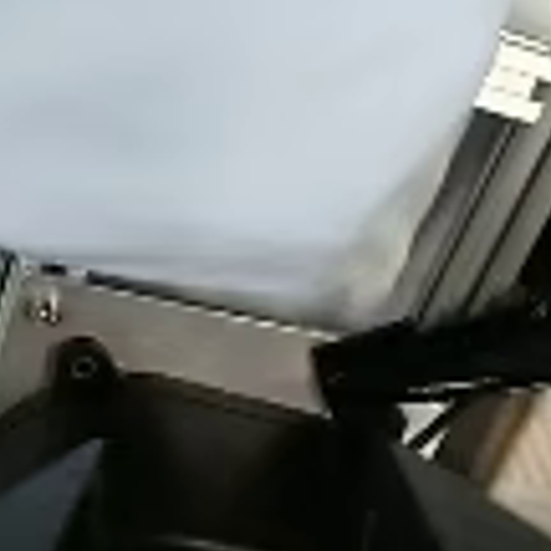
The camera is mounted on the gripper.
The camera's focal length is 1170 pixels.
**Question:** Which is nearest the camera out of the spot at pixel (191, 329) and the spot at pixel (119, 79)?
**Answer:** the spot at pixel (119, 79)

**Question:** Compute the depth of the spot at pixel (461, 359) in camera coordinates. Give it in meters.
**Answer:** 0.424 meters

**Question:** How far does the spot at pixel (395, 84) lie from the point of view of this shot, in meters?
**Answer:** 0.371 meters

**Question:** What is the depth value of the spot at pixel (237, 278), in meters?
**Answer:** 0.411 meters

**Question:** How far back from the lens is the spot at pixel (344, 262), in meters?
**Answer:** 0.413 meters

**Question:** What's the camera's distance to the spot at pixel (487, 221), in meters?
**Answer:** 0.416 meters

